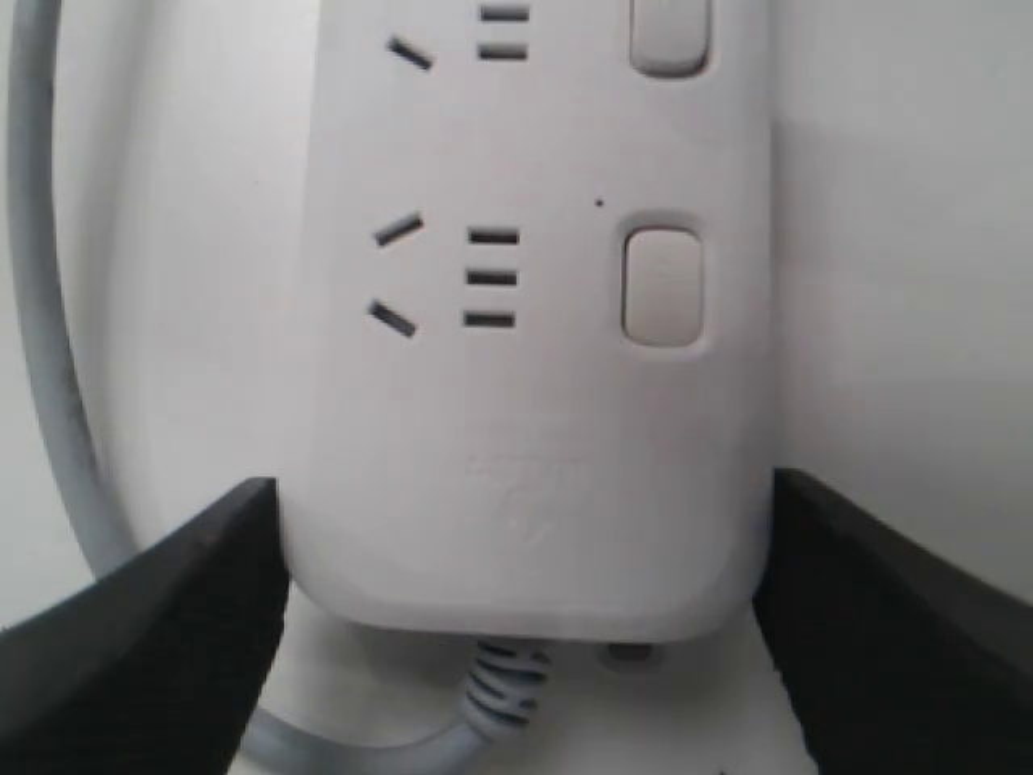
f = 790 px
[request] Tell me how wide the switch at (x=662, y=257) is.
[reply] 1.1 cm
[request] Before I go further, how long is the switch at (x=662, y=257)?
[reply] 1.7 cm
